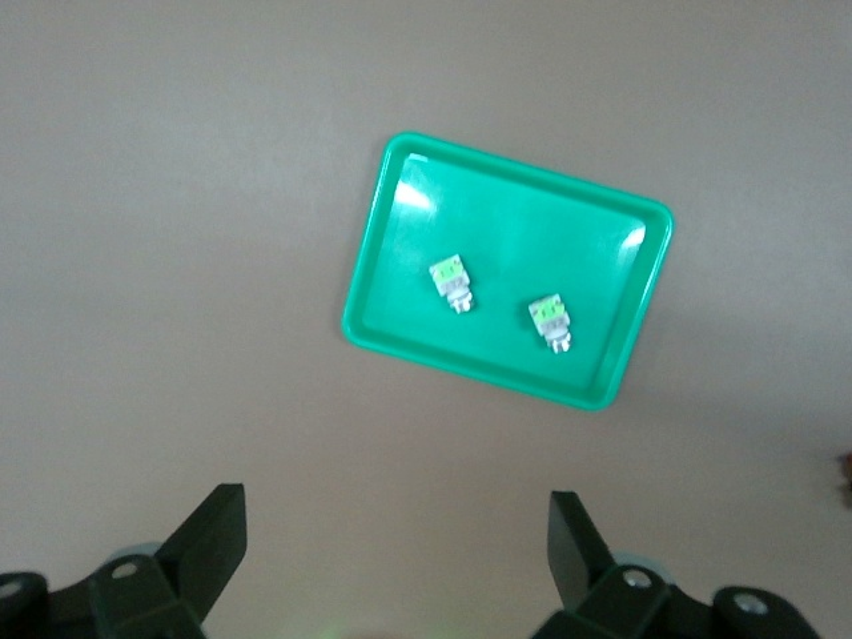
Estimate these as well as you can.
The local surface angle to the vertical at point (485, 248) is 90°.
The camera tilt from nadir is 10°.
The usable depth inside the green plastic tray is 1.0in.
